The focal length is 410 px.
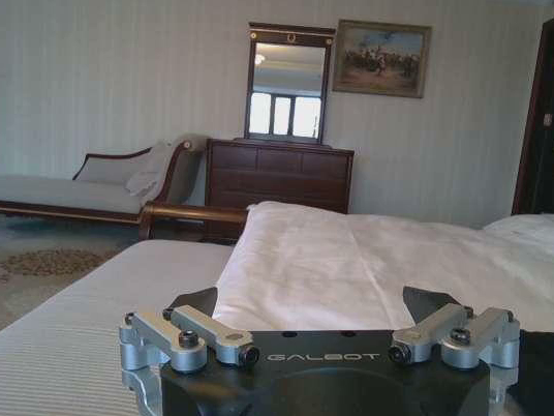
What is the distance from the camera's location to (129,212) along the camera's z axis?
3.021 m

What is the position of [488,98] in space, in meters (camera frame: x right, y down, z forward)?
(1.861, -0.961, 3.506)

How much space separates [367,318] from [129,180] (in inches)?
119.78

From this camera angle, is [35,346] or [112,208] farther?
[112,208]

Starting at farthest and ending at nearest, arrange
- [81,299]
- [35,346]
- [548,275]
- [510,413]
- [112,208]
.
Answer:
[112,208], [81,299], [548,275], [35,346], [510,413]

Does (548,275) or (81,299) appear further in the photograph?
(81,299)

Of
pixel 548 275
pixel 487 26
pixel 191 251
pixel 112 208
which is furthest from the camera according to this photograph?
pixel 487 26

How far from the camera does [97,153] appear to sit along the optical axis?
12.168ft

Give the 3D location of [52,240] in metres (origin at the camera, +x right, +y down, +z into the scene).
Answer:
(-1.681, 0.243, 3.092)

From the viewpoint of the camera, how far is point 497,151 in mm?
3568

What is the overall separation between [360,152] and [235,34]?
1.498m

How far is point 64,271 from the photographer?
2.485 meters

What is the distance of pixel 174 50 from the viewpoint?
355.1 centimetres

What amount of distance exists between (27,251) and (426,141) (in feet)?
10.625

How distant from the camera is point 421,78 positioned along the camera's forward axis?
3.499 metres

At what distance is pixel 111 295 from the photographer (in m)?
1.118

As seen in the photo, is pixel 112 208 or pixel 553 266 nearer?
pixel 553 266

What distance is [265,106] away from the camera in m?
3.561

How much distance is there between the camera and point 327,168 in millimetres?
3187

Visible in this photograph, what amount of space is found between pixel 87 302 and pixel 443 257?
3.103ft

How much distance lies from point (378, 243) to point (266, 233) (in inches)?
13.23

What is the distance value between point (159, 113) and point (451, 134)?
102.22 inches

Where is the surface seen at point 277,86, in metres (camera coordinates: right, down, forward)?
(0.006, -1.057, 3.531)
